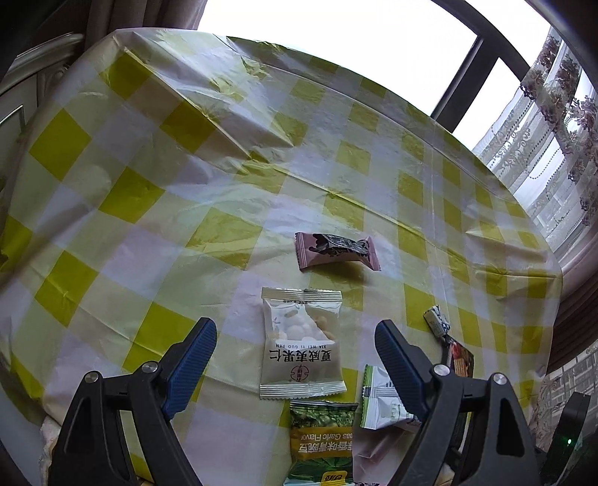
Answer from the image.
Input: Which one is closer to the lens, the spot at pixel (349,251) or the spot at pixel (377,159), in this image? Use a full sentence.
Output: Looking at the spot at pixel (349,251) and the spot at pixel (377,159), what sits nearer the lens is the spot at pixel (349,251).
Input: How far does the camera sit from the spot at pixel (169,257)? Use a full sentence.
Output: In camera coordinates, the spot at pixel (169,257) has a depth of 6.7 in.
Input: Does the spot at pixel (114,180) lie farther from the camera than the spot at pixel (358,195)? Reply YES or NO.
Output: NO
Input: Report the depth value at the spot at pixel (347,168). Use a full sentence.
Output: The range from the camera to the spot at pixel (347,168) is 12.6 in.
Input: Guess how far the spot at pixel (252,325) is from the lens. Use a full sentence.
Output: The picture puts the spot at pixel (252,325) at a depth of 6.4 in.
